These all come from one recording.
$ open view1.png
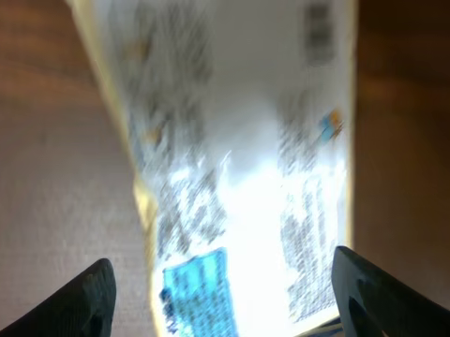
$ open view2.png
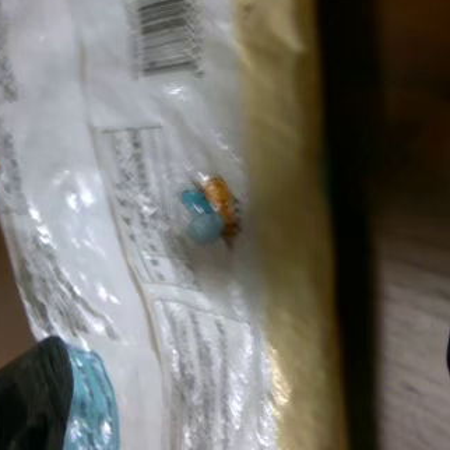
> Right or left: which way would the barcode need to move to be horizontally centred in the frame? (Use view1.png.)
left
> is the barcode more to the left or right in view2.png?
left
